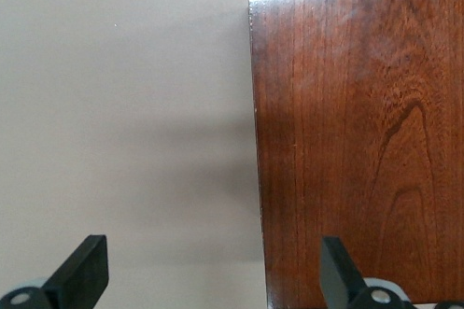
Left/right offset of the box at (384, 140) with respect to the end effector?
For the box: 6.2 inches to the right.
